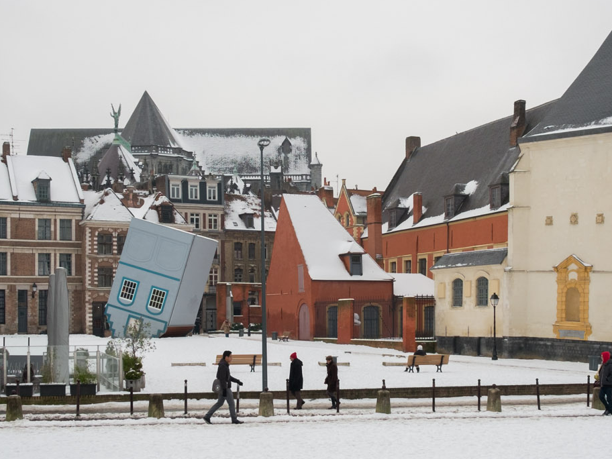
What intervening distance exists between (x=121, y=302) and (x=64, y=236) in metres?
15.2

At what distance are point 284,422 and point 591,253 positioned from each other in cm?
2176

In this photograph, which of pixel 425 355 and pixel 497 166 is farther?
pixel 497 166

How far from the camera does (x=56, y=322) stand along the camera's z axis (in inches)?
1136

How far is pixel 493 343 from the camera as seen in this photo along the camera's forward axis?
42688 mm

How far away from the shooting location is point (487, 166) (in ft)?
183

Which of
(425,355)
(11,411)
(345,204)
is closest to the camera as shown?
(11,411)

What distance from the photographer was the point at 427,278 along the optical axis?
192 ft

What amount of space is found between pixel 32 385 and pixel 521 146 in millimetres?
24598

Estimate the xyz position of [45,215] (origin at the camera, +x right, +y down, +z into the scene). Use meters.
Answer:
(-18.24, -0.96, 68.43)

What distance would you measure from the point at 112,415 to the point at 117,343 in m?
12.3

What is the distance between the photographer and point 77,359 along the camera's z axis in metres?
27.3

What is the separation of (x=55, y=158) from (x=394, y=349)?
115ft

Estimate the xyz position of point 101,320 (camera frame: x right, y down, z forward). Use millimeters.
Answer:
(-14112, 6282, 67347)

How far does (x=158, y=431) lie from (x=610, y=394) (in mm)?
10623

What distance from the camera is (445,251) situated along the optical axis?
5643 cm

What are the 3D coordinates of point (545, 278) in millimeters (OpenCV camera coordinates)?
(10201, 2104, 41378)

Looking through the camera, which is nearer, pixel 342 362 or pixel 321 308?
pixel 342 362

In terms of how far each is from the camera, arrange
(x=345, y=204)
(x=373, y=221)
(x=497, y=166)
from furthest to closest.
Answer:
(x=345, y=204), (x=373, y=221), (x=497, y=166)

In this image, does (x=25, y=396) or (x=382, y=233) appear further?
(x=382, y=233)

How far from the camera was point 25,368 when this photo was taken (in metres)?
28.5

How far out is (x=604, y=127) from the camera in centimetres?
3894

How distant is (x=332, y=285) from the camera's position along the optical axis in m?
55.7
